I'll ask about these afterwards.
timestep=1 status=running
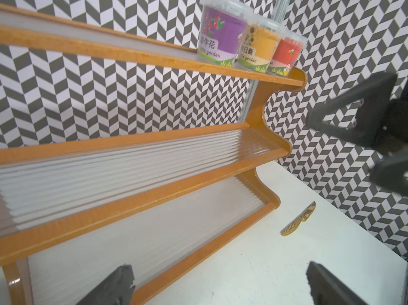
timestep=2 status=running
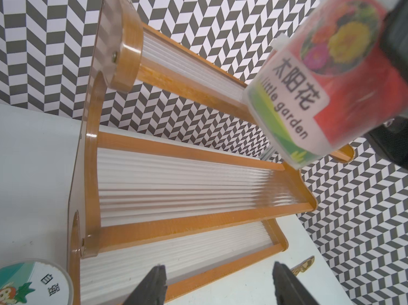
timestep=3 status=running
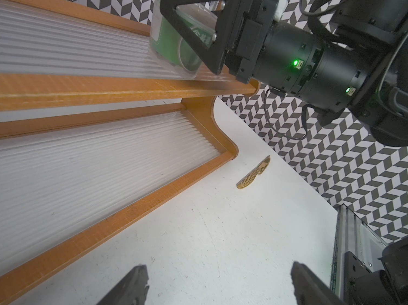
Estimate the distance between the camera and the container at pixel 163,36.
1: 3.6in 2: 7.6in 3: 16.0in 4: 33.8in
2
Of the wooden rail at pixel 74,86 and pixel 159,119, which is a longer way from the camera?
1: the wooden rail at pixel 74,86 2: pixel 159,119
2
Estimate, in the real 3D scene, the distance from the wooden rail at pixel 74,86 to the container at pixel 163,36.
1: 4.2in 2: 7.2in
1
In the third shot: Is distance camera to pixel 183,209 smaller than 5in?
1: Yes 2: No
2
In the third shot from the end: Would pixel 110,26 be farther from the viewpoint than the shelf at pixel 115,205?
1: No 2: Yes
2
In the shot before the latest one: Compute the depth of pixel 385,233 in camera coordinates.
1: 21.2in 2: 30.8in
1
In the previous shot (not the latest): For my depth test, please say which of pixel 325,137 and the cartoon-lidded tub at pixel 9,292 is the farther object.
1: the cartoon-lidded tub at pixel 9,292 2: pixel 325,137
1
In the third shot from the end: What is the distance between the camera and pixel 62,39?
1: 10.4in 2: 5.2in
2
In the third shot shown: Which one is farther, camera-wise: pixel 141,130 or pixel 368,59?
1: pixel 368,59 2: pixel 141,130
2
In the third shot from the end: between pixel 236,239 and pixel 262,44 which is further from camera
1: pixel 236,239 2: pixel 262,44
1
